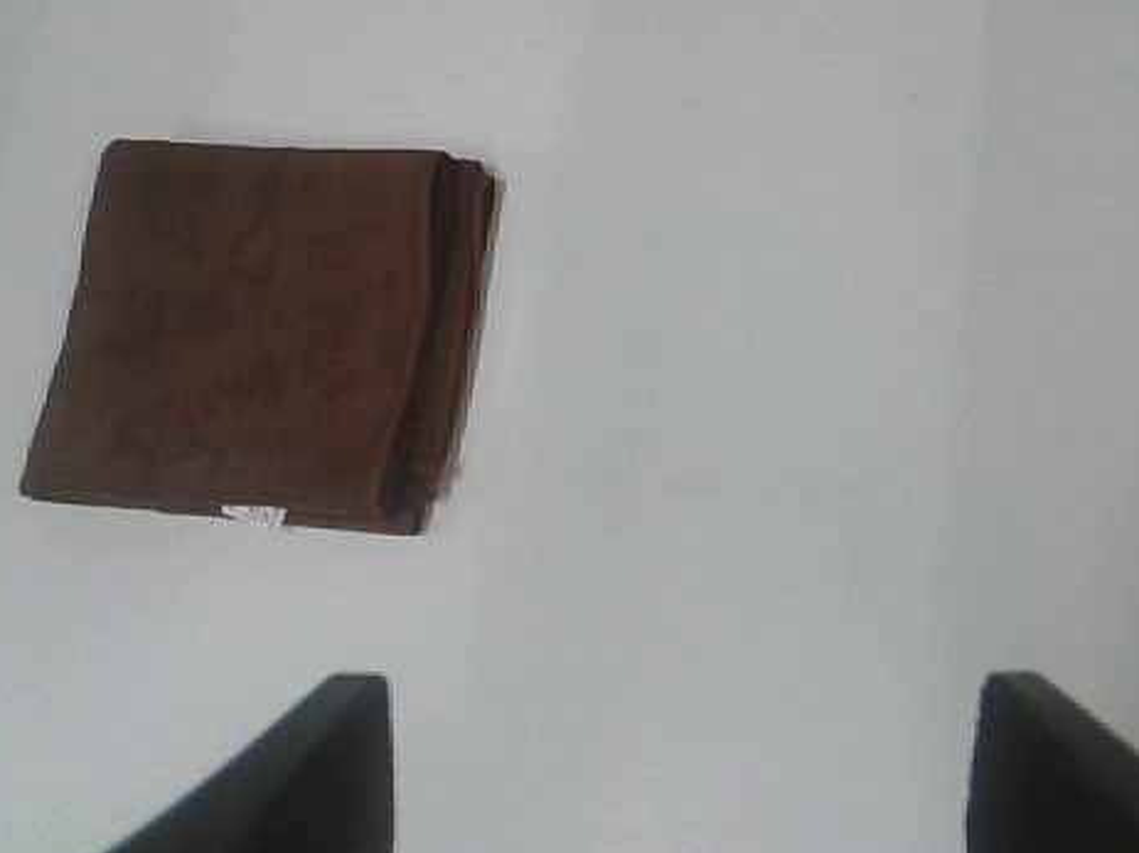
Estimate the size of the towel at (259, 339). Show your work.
Physical size ≈ 14.7 cm
Edges: (243, 506), (279, 149)
Size in the image = √((279 − 243)² + (506 − 149)²) = 359 px
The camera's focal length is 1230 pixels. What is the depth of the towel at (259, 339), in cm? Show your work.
Depth = focal length × physical size ÷ size in the image = 1230 × 14.7 ÷ 359 = 50.4 cm
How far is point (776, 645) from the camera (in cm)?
41.8
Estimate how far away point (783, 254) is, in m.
0.46
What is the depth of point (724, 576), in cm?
42.8
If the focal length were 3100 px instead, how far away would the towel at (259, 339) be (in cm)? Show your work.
Depth = focal length × physical size ÷ size in the image = 3100 × 14.7 ÷ 359 = 126.9 cm
